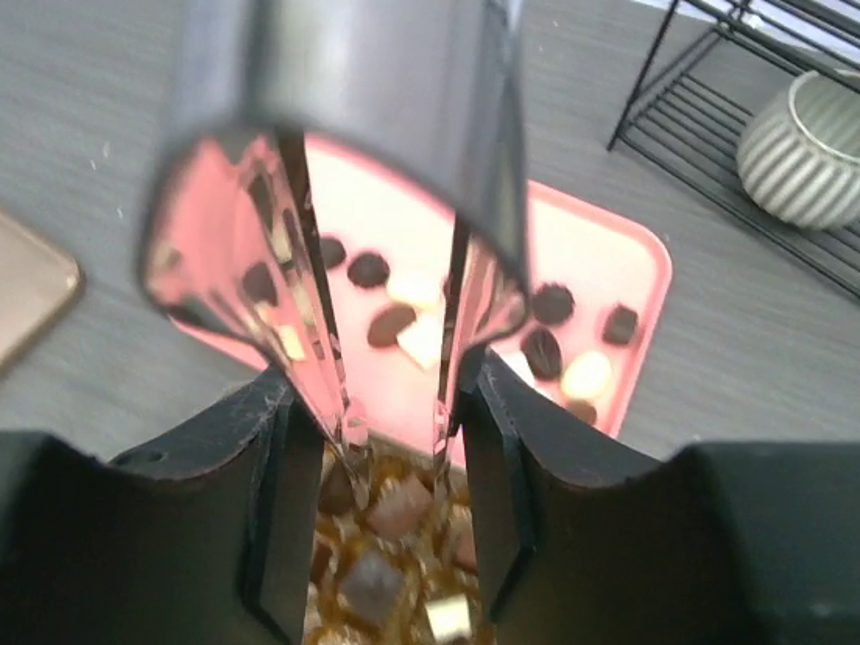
Which side of the image centre is crowded by the striped bowl seen at (x=820, y=153), right or left?
Right
If the camera rolled a full turn around its lens axis, which side of the image would the pink tray seen at (x=606, y=257) be on, right or left?
Right
